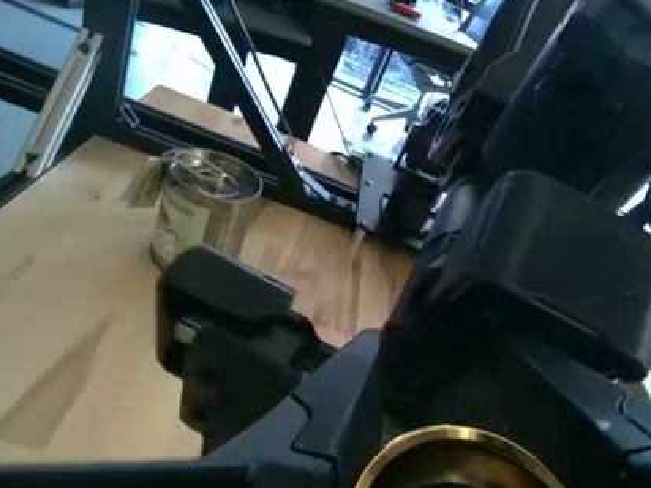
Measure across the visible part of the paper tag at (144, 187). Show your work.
True size ≈ 4.6 cm
Endpoints: (133, 207), (161, 161)
Apparent size = sqrt((161 - 133)^2 + (207 - 161)^2) = 54 px
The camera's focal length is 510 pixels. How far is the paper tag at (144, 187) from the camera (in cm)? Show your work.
Distance from the camera = focal length * true size / apparent size = 510 * 4.6 / 54 = 43.4 cm
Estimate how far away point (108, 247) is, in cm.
43.5
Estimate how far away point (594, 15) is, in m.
0.133
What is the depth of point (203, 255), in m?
0.141
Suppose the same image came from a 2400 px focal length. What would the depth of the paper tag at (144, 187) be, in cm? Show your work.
Distance from the camera = focal length * true size / apparent size = 2400 * 4.6 / 54 = 204.4 cm
